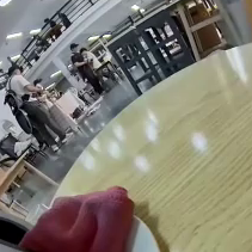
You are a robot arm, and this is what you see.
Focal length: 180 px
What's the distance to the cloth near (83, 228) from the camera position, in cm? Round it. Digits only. 12
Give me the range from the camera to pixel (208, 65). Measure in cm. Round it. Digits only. 36
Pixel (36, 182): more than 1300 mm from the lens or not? yes
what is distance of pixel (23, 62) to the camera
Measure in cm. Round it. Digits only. 544
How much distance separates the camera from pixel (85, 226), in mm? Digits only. 121
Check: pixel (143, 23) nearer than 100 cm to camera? no
